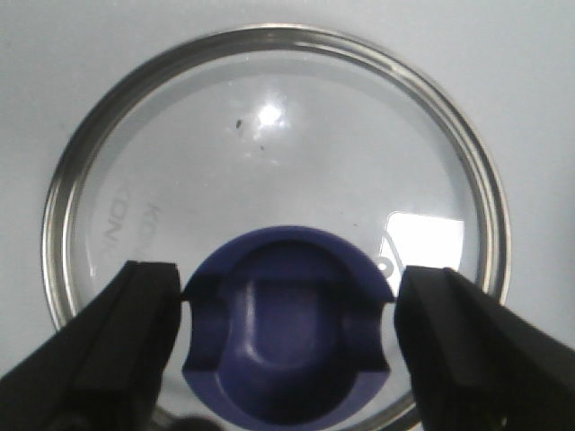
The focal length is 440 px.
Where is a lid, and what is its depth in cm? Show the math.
Pixel: (244, 130)
Edge pixels: (53, 182), (485, 154)
Apparent size = sqrt((485 - 53)^2 + (182 - 154)^2) = 433 px
True size ≈ 16.7 cm
Distance = focal length * true size / apparent size = 440 * 16.7 / 433 = 17.0 cm
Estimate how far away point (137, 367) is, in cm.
7.7
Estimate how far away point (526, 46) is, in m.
0.169
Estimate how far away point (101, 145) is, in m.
0.167
